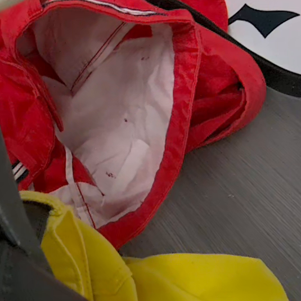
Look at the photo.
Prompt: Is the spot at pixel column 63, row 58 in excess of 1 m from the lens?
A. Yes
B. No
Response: B

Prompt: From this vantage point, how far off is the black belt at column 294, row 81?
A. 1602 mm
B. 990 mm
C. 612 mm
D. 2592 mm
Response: C

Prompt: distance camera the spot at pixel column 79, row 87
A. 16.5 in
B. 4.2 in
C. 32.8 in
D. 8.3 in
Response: A

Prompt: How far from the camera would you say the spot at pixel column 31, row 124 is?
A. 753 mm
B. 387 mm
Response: B

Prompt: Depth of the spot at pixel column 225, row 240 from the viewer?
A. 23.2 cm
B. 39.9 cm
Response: B

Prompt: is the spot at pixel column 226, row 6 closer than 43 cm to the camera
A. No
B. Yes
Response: A

